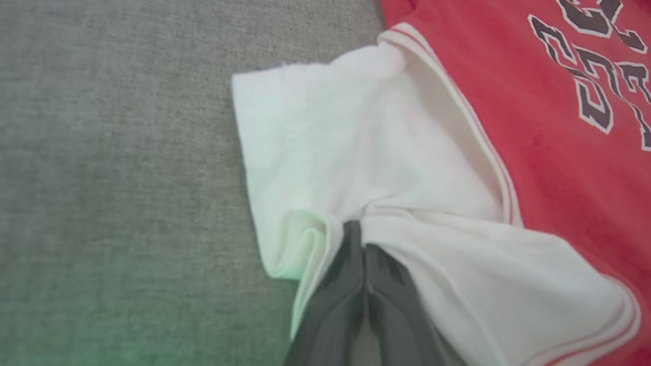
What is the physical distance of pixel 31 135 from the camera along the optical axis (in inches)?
3.31

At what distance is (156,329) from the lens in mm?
78

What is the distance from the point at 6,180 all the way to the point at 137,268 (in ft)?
0.11

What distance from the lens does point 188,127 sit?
0.09 meters

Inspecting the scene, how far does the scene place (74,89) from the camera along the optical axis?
90mm

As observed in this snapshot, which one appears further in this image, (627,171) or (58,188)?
(627,171)

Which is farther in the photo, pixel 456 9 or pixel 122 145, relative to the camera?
pixel 456 9

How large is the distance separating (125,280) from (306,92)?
0.06 metres

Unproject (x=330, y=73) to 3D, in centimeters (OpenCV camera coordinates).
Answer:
(0.2, -3.3, 10.6)

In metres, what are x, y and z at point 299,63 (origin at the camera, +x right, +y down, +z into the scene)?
(-0.008, -0.037, 0.110)

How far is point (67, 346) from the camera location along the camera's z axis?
74 mm

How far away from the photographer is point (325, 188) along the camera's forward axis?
9.2 centimetres

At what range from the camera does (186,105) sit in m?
0.10

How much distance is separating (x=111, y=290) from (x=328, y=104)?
0.07m

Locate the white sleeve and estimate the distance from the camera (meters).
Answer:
[356,138], 0.101 meters

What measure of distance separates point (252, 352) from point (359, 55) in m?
0.09

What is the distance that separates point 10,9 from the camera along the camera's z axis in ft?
0.30
